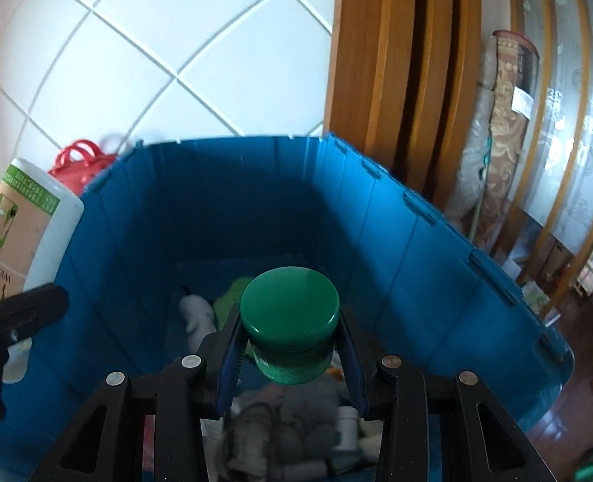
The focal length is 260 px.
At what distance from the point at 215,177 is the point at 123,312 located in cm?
31.9

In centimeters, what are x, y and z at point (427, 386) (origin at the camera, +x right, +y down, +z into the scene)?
(4.1, 4.5, 6.5)

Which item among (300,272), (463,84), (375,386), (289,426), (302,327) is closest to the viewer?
(375,386)

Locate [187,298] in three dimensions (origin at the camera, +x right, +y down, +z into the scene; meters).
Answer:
(-0.192, 0.102, 0.432)

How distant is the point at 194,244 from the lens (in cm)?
56.6

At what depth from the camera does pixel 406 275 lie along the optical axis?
270mm

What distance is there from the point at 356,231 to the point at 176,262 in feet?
1.37

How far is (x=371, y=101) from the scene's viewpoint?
2.052 feet

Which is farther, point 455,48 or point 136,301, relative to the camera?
point 455,48

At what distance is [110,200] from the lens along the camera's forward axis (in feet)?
0.93

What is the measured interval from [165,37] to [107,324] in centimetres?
71.4

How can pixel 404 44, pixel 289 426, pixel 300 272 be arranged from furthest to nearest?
pixel 404 44, pixel 289 426, pixel 300 272

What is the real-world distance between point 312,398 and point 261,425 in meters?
0.07

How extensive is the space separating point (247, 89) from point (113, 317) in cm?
65.1

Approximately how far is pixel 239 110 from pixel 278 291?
0.71 meters

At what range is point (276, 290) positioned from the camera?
0.11 m

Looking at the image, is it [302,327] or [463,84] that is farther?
[463,84]

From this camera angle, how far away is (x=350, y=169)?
1.311 ft

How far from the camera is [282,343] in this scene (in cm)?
8.9

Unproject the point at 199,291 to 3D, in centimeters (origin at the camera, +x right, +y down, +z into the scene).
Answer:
(-20.1, 10.4, 51.7)

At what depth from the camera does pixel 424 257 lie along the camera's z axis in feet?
0.80

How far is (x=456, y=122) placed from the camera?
0.66 meters

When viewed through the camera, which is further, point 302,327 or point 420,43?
point 420,43
